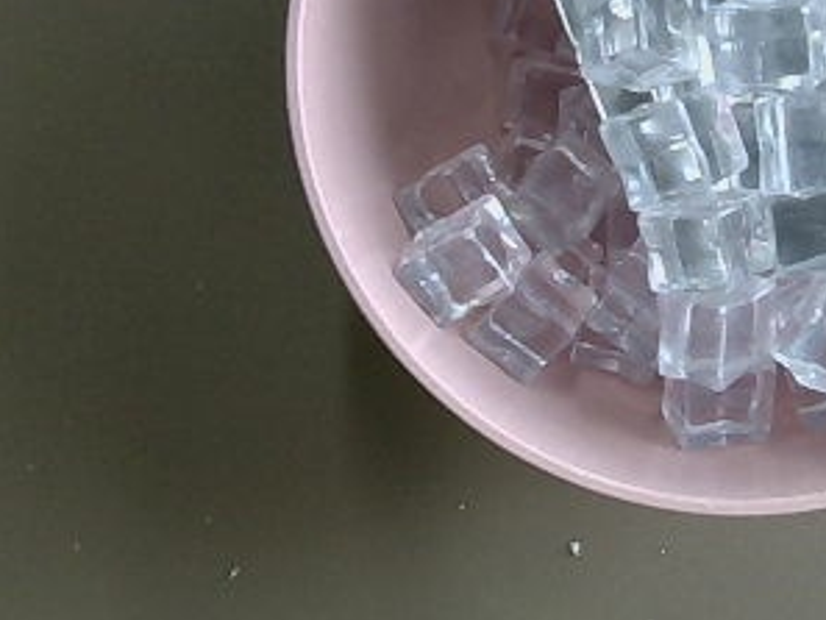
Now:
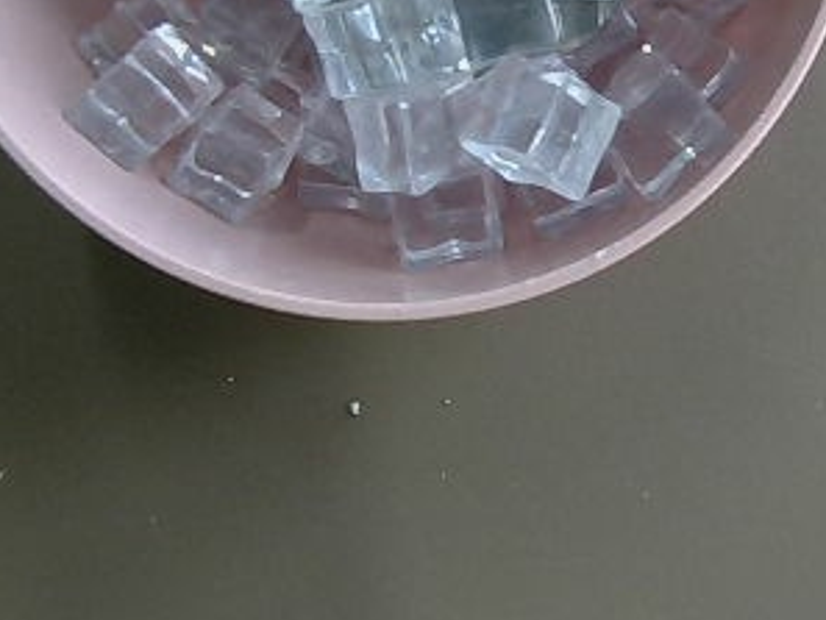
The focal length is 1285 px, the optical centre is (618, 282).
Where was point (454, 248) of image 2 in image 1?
[721, 430]
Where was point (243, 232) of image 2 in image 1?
[529, 391]
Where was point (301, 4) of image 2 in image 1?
[636, 202]
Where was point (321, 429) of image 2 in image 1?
[540, 564]
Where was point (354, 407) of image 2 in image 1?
[574, 547]
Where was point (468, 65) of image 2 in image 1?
[777, 273]
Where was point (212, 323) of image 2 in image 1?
[451, 451]
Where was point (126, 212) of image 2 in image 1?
[455, 377]
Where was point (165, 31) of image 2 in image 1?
[489, 201]
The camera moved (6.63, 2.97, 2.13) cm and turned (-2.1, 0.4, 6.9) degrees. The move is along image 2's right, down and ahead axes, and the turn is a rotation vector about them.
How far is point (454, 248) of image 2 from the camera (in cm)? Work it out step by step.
Match in image 1: (721, 430)
Lens distortion: small
Without the rotation = (721, 430) rotated by (2.1, -0.4, -6.9) degrees = (726, 370)
Parallax in x = 726 − 454 = 272 px
Pixels from centre = 726 − 618 = 108 px
Depth = (focal length × move right − pixels from centre × move ahead) / parallax = (1285 × 6.63 − 108 × 2.13) / 272 = (8519.55 − 230.04) / 272 = 8289.51 / 272 = 30.5 cm
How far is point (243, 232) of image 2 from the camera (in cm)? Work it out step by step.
Match in image 1: (529, 391)
Lens distortion: small
Without the rotation = (529, 391) rotated by (2.1, -0.4, -6.9) degrees = (531, 354)
Parallax in x = 531 − 243 = 288 px
Pixels from centre = 531 − 618 = -87 px
Depth = (focal length × move right − pixels from centre × move ahead) / parallax = (1285 × 6.63 − (-87) × 2.13) / 288 = (8519.55 − (-185.31)) / 288 = 8704.86 / 288 = 30.2 cm
